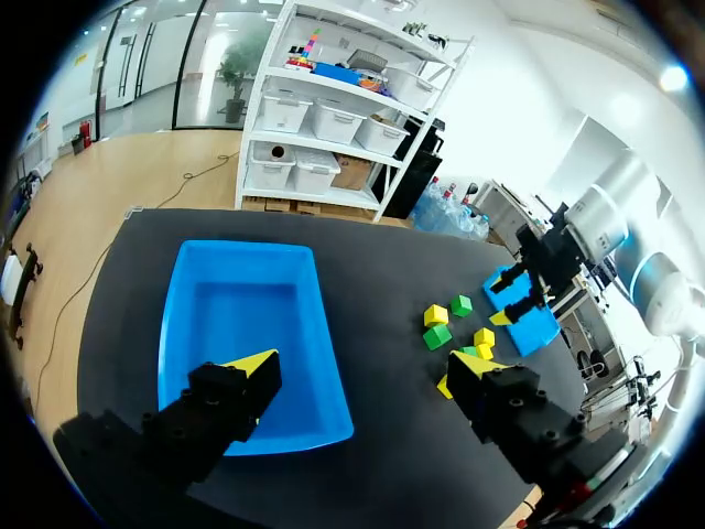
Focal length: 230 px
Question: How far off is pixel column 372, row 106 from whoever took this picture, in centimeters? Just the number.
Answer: 152.3

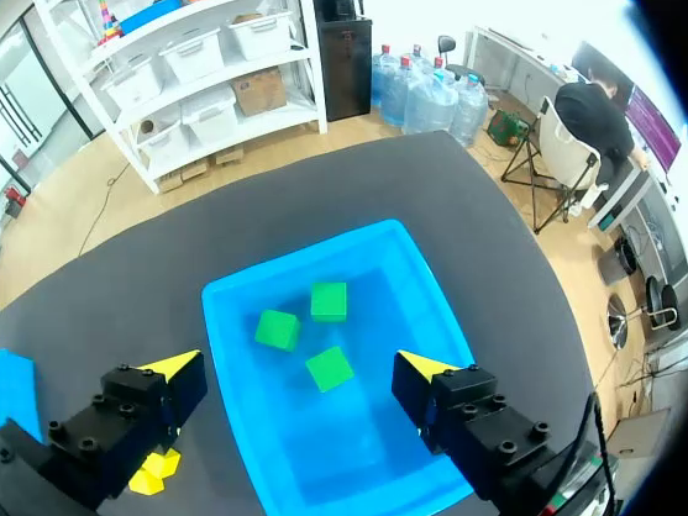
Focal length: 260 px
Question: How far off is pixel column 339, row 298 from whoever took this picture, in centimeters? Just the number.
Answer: 21.6

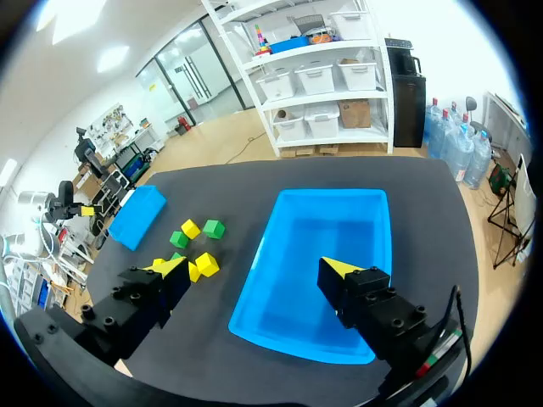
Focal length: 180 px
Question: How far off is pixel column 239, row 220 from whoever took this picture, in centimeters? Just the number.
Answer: 39.2

